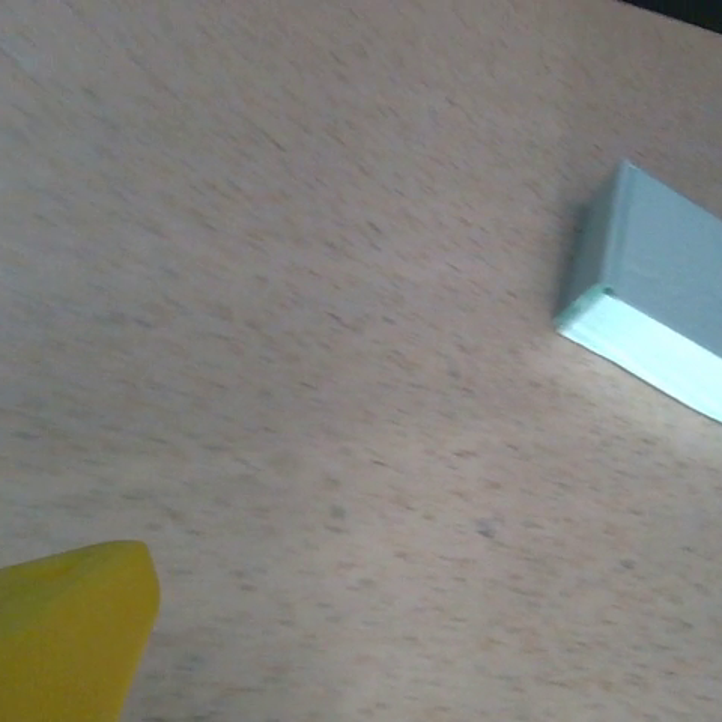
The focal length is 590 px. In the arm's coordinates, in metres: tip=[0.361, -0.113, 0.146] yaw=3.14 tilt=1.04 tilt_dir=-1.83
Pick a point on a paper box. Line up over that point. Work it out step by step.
Paper box: pixel (700, 309)
Spot straight below the gripper: (289, 636)
Error right in the picture: about 0.180 m
Error up in the picture: about 0.156 m
Picture right, in the arm's axes = (cos(yaw), sin(yaw)) = (cos(3.14), sin(3.14)) = (-1.000, 0.002)
Picture up, in the arm's axes = (-sin(yaw), cos(yaw)) = (-0.002, -1.000)
Move = error right * picture right + error up * picture up = 0.180 * (-1.000, 0.002) + 0.156 * (-0.002, -1.000) = (-0.180, -0.156) m
Goal = tip + move = (0.361, -0.113) + (-0.180, -0.156) = (0.181, -0.269) m
Distance to move = sqrt((-0.180)^2 + (-0.156)^2) = 0.238 m
Lined up before the move (within 0.02 m)? 0.238 >= 0.02, so no
